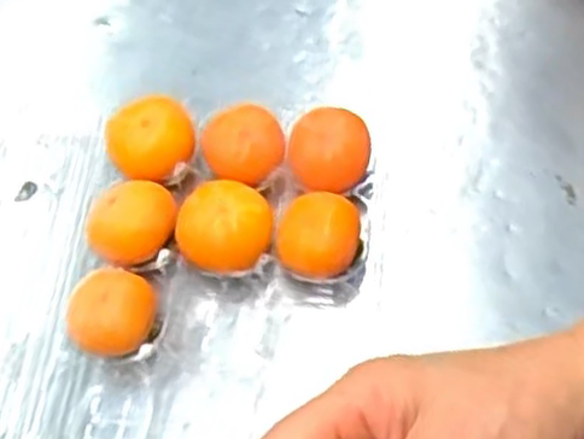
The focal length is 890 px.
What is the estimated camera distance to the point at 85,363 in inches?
19.25

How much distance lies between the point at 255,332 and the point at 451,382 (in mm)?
207

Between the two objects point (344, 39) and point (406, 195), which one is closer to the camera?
point (406, 195)

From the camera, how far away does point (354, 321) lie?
491 millimetres

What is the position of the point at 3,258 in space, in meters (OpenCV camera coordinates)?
(-0.169, 0.023, 0.534)

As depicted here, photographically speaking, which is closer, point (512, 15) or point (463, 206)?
point (463, 206)

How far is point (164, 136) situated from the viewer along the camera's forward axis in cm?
51.4

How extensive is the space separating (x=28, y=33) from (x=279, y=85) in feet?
0.567

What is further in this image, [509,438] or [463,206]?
[463,206]

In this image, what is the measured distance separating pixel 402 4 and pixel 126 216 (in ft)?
0.766

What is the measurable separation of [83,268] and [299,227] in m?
0.129

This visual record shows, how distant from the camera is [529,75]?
21.79 inches

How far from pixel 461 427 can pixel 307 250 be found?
0.195 m

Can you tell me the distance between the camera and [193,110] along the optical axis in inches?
21.50

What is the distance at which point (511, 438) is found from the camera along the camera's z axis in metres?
0.294

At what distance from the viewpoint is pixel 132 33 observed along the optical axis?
1.963 feet

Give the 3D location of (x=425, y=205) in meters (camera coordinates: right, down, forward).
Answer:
(0.078, -0.008, 0.514)

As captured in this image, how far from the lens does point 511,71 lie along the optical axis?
0.555 m

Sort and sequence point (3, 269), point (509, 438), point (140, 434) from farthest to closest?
1. point (3, 269)
2. point (140, 434)
3. point (509, 438)

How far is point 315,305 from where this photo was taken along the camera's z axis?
49.8 cm

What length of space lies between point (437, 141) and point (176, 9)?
202mm

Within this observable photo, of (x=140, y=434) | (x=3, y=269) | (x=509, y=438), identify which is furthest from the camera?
(x=3, y=269)

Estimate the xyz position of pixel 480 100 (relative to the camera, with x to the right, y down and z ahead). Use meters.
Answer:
(0.117, -0.074, 0.545)
